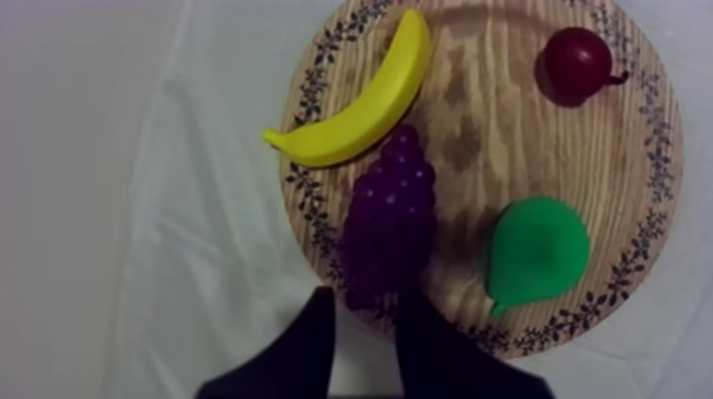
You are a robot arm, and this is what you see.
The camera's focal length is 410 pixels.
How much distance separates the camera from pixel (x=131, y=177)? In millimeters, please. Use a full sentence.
Measured from the camera, pixel (x=131, y=177) is 419 millimeters away.

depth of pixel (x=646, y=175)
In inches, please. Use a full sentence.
Seen from the camera, pixel (x=646, y=175) lies at a depth of 10 inches.

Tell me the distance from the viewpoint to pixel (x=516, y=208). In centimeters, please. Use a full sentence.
From where the picture was taken, pixel (x=516, y=208) is about 27 centimeters away.

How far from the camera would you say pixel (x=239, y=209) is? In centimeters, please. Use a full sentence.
Pixel (x=239, y=209) lies at roughly 39 centimeters from the camera.

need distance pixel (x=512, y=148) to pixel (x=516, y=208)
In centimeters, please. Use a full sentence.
Measured point to point, pixel (x=512, y=148) and pixel (x=516, y=208) are 6 centimeters apart.

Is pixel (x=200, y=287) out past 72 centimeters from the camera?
No.

